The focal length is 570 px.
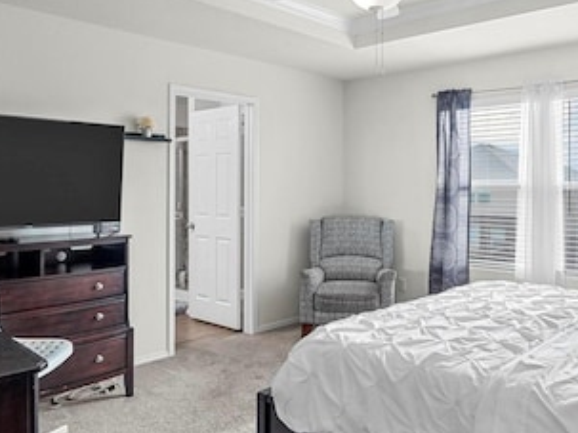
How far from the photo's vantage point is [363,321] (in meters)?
2.87

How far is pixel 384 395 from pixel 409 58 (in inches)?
133

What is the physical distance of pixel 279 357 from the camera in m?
4.58

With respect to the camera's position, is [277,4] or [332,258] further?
[332,258]

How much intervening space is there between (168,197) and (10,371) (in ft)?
10.6

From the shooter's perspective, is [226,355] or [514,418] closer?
[514,418]

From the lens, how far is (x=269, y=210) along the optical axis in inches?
214

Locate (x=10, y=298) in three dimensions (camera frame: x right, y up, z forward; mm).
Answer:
(-1534, -448, 3422)

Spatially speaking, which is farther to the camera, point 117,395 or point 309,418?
point 117,395

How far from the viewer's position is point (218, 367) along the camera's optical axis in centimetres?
441

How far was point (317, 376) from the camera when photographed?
2555 millimetres

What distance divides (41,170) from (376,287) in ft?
9.16

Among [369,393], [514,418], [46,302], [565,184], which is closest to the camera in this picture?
[514,418]

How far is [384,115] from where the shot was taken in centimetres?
558

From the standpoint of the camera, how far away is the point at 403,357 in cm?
231

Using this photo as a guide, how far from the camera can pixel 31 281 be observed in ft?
11.5

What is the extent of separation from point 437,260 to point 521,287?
55.1 inches

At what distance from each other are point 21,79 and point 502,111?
12.1 feet

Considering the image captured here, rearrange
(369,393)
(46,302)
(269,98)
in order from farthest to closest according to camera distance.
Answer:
(269,98) > (46,302) > (369,393)

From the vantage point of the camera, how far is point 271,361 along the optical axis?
4490mm

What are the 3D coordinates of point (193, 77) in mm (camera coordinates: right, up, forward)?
(-757, 1144, 4698)

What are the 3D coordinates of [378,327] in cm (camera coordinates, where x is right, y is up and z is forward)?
(44, -53, 275)

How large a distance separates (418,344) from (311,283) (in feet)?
8.57
